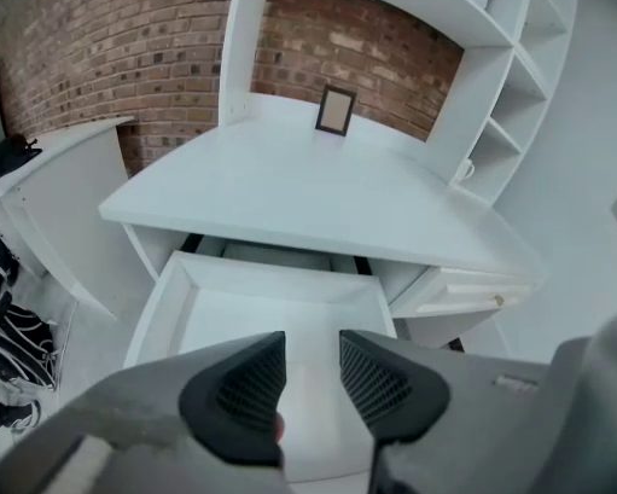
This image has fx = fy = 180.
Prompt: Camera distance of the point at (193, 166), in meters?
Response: 0.212 meters.

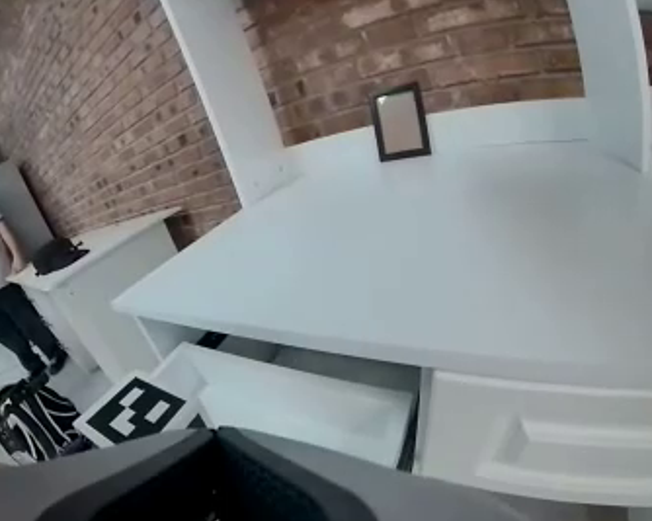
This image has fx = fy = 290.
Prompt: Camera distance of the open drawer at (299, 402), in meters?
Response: 0.354 meters.

